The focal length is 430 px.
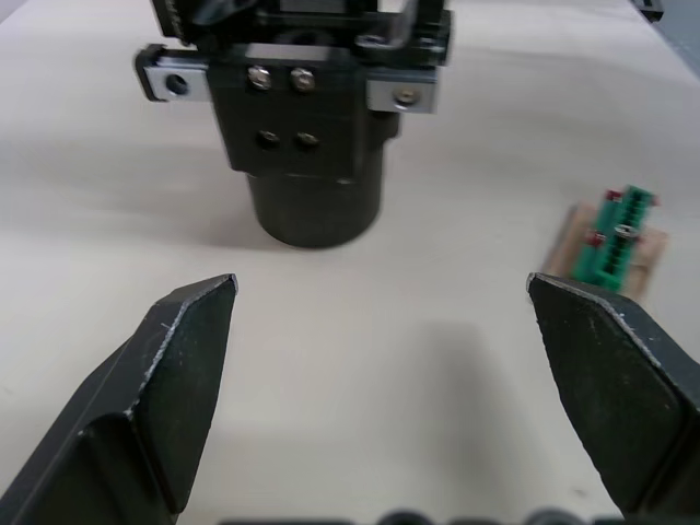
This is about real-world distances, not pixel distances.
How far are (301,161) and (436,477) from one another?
7.9cm

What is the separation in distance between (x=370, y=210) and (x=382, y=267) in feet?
0.061

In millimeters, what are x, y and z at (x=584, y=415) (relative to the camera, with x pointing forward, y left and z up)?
(77, -43, -28)

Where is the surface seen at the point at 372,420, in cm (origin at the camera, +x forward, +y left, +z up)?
(10.5, -0.6, -4.0)

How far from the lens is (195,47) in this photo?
0.332ft

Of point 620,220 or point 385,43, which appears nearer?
point 385,43

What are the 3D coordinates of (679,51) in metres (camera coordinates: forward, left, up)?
(0.223, -0.174, 0.107)

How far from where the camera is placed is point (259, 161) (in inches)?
4.17

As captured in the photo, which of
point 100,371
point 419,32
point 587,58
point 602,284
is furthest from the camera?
point 587,58

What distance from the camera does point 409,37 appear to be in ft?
0.307

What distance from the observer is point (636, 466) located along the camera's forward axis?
0.065 meters

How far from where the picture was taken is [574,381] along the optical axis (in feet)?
0.264

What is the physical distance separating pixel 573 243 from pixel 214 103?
0.117 metres

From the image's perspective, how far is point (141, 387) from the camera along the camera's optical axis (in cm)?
5.9

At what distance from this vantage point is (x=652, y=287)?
0.429ft

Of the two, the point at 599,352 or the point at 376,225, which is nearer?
the point at 599,352

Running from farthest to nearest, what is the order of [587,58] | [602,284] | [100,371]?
[587,58]
[602,284]
[100,371]

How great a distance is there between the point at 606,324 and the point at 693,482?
0.024 metres

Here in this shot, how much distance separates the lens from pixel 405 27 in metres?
0.094

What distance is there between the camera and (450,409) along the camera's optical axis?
0.348ft

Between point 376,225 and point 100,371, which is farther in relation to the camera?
point 376,225

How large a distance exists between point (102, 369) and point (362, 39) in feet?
0.267
